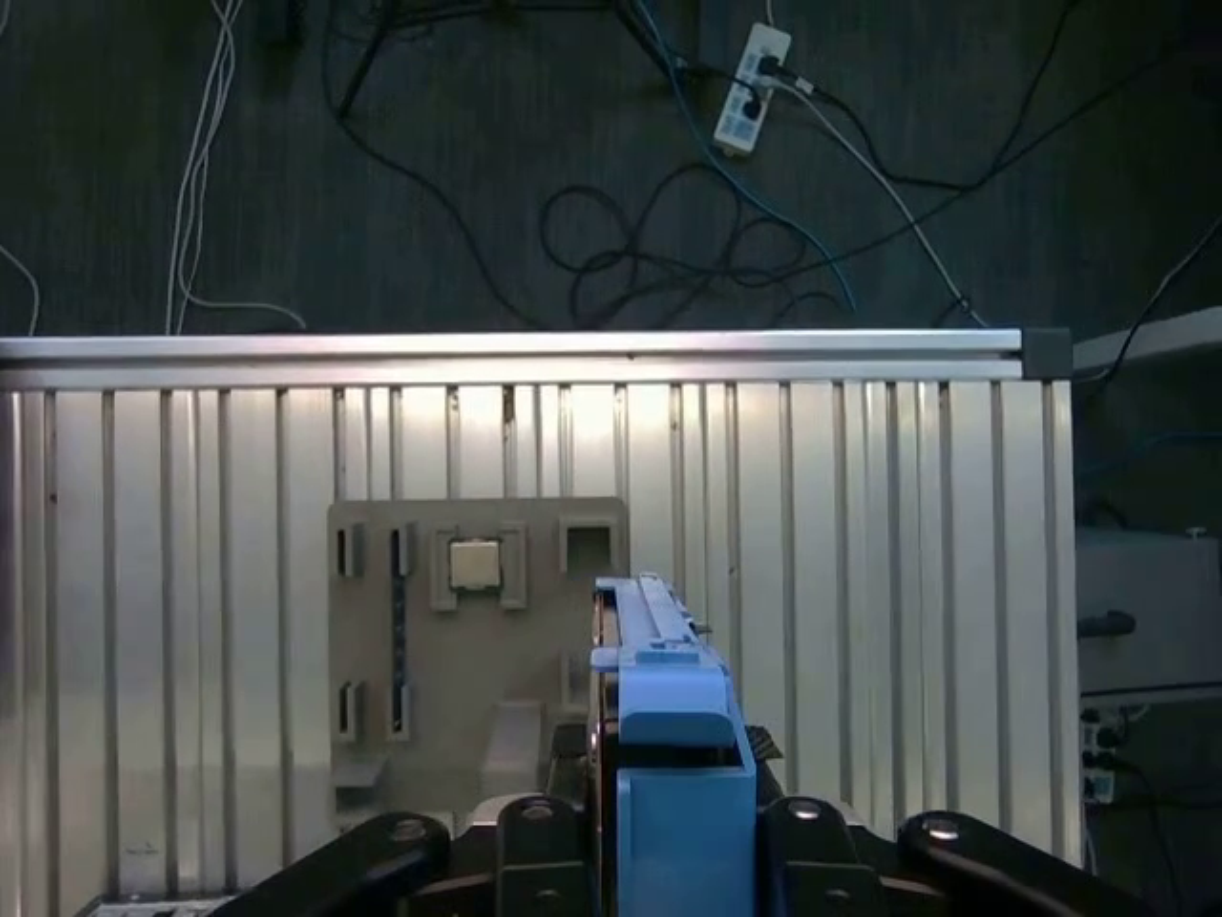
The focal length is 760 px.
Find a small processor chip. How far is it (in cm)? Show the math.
Pixel: (472, 560)
Edge pixels: (475, 539), (475, 591)
Apparent size = 591 - 539 = 52 px
Actual size ≈ 3.5 cm
Distance from the camera = focal length · actual size / apparent size = 760 · 3.5 / 52 = 51.2 cm
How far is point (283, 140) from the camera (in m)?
1.367
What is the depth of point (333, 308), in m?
1.362
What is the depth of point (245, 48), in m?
1.367
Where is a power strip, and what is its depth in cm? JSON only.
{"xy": [749, 86], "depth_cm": 137.8}
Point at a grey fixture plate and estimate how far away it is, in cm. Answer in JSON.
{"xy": [476, 648], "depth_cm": 52.8}
